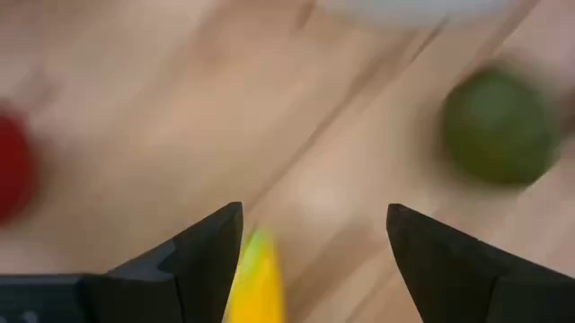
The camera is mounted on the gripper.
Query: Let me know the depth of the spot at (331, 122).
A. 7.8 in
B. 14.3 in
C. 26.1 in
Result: A
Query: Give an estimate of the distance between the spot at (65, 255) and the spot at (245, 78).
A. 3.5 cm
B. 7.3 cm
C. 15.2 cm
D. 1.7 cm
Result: C
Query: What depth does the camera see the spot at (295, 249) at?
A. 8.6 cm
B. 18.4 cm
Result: B
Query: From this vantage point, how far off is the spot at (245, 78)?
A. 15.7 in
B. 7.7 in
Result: B
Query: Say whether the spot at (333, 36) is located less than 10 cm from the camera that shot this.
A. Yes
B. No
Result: B
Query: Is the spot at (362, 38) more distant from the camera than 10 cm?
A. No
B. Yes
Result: B
